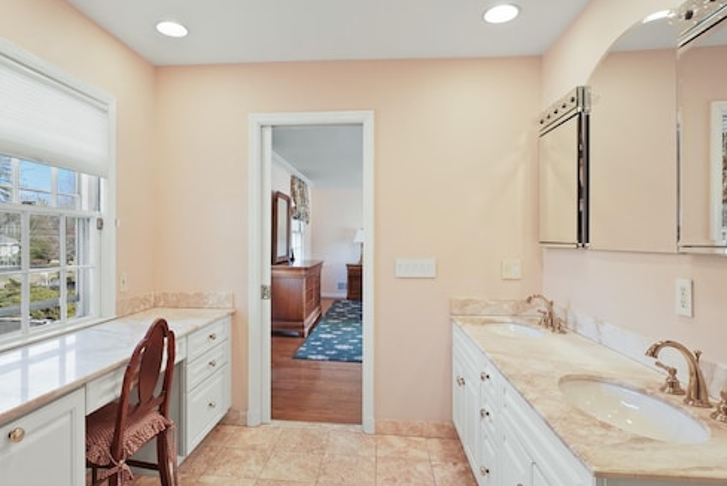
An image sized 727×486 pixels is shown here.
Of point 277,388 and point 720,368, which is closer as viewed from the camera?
point 720,368

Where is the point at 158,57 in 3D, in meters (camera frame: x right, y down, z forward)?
(-1.41, -1.27, 2.49)

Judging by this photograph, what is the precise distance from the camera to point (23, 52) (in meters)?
1.58

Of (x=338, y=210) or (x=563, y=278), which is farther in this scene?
(x=338, y=210)

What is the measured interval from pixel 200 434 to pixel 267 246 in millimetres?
1258

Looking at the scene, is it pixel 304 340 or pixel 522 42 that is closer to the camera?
pixel 522 42

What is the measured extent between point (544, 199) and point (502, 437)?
4.86ft

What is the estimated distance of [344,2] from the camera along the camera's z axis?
1.96m

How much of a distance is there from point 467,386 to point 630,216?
1191 mm

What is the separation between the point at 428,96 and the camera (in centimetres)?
262

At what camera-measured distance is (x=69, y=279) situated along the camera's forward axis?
2.00 meters

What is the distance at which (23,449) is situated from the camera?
1.11 meters

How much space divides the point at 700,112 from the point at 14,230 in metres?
2.77

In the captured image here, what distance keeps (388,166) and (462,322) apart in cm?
112

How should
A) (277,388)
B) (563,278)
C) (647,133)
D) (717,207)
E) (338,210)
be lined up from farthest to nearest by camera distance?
(338,210) > (277,388) > (563,278) > (647,133) > (717,207)

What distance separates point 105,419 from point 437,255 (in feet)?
6.71

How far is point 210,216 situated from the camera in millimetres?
2672

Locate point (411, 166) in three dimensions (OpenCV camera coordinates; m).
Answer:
(0.32, -0.52, 2.63)

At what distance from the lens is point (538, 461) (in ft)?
4.13

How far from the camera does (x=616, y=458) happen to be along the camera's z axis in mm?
963

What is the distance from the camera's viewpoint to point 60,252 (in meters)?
1.96

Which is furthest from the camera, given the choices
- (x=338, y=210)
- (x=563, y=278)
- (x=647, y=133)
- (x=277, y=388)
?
(x=338, y=210)

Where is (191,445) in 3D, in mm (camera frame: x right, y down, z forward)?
(-980, 1140, 2107)
